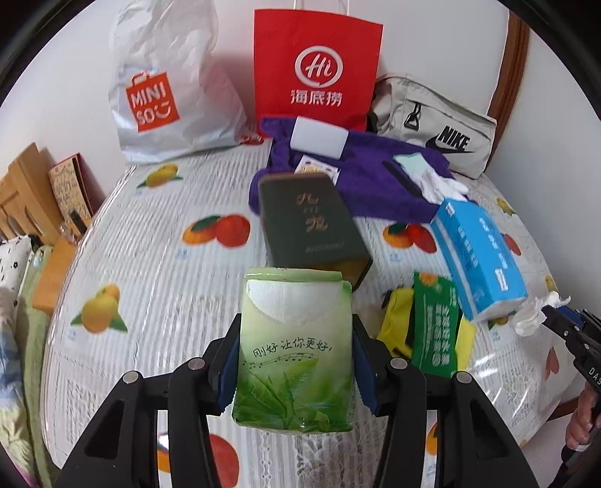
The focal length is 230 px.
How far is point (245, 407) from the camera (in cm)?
8.4
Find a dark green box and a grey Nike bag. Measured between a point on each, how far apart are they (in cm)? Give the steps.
Dark green box: at (312, 229), depth ≈ 18.6 cm
Grey Nike bag: at (436, 128), depth ≈ 35.9 cm
Gap in the image plane ≈ 37.6 cm
Depth gap = 35.9 - 18.6 = 17.3 cm
Total distance = sqrt(gap in the image plane^2 + depth gap^2) = sqrt(37.6^2 + 17.3^2) = 41.4 cm
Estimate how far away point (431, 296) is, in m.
0.191
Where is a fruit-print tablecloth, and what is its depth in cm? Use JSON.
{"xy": [158, 270], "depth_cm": 22.4}
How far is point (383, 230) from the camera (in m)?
0.282
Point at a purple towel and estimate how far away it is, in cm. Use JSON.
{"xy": [376, 176], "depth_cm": 34.8}
